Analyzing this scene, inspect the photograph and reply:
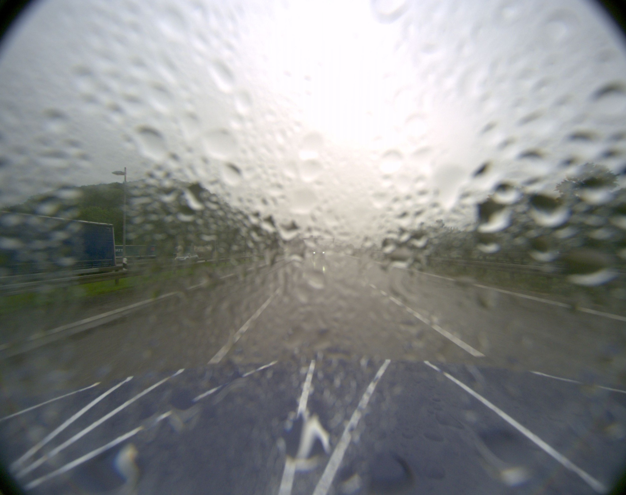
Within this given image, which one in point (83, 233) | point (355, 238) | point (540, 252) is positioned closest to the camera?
point (355, 238)

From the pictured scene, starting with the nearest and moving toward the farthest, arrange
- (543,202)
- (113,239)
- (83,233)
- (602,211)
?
(83,233) → (113,239) → (602,211) → (543,202)

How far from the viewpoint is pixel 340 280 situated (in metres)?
9.74

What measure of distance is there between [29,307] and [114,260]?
11840 millimetres

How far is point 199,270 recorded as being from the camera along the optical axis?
55.6ft

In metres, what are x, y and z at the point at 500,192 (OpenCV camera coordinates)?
(30.21, -9.26, 35.66)

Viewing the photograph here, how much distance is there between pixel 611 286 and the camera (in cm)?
537

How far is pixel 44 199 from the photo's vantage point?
75402mm

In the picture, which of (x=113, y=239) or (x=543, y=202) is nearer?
(x=113, y=239)

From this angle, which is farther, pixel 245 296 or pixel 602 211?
pixel 602 211

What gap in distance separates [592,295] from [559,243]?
3096cm

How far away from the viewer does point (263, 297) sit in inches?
296

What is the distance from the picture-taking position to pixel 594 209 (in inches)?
990

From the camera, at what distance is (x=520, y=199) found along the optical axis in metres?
35.2

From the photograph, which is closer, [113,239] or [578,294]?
[578,294]

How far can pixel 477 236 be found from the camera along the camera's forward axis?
68.6 metres

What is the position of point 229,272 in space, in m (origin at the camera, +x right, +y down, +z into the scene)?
(-6.16, 1.67, 15.98)

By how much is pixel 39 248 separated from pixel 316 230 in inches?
698

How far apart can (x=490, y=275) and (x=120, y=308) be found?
14.3 meters

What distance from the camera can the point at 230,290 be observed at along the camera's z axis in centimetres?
897

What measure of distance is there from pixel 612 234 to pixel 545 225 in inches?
254

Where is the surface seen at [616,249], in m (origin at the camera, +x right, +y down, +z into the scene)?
(30.37, -0.03, 22.12)

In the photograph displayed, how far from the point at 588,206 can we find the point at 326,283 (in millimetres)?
34606
